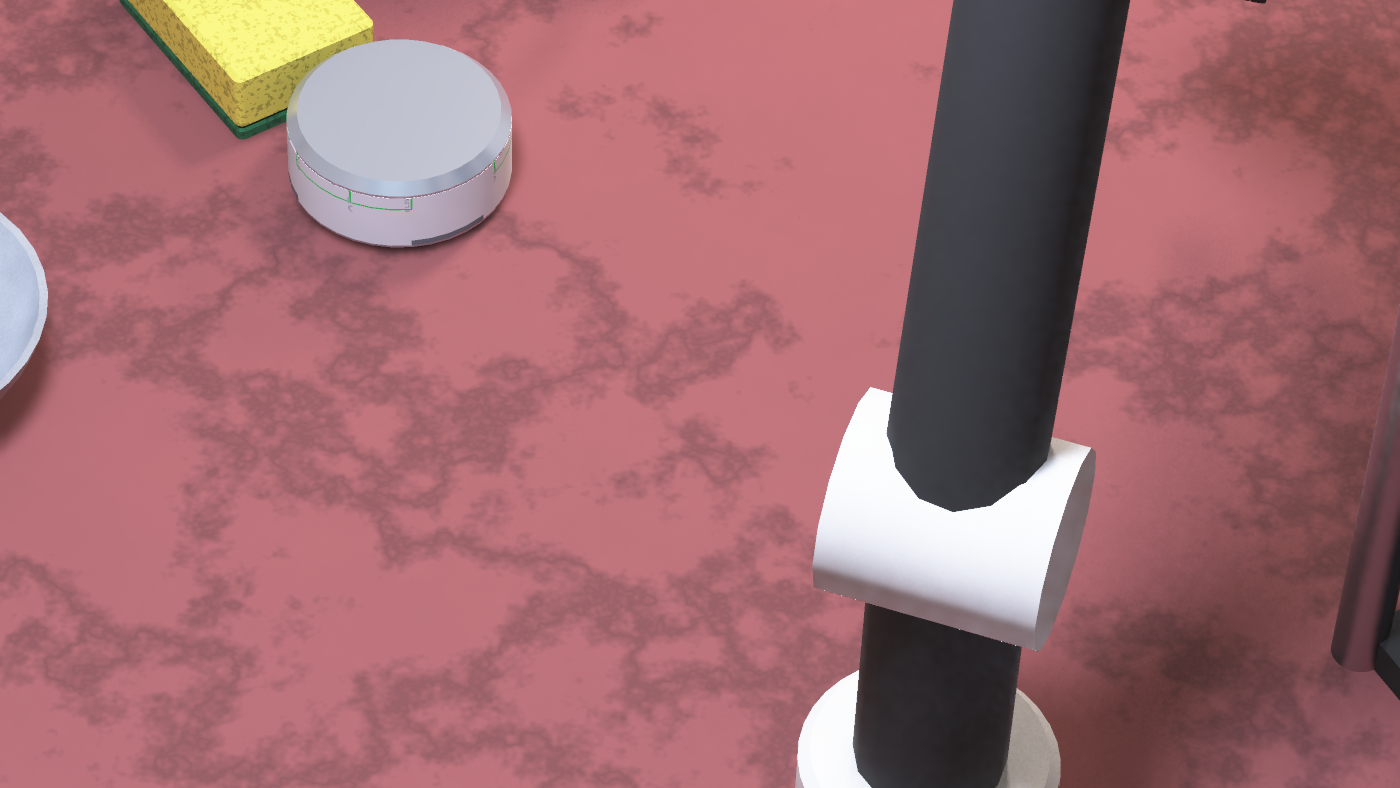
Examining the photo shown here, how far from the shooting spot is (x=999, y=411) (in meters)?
1.47

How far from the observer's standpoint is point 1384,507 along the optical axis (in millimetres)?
1624

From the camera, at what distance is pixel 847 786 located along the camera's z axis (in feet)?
5.25

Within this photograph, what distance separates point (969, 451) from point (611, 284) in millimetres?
350

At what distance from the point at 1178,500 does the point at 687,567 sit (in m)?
0.18

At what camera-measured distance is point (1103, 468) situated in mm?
1748

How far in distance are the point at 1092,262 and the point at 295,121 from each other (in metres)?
0.30

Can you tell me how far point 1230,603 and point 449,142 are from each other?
34.2 cm

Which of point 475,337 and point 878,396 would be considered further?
point 475,337

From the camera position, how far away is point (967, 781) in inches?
62.47

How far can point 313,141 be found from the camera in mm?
1800

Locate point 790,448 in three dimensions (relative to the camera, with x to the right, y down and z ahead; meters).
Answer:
(0.033, 0.020, 1.750)

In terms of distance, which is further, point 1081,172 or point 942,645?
point 942,645

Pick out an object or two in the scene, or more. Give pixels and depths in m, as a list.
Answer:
- can (399, 143): 1.801 m

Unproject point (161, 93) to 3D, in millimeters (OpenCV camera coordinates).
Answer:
(-209, -116, 1865)

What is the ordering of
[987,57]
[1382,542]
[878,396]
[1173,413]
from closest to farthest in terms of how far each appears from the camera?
[987,57]
[878,396]
[1382,542]
[1173,413]

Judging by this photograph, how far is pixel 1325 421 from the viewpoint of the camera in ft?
5.80

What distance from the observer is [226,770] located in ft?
5.39
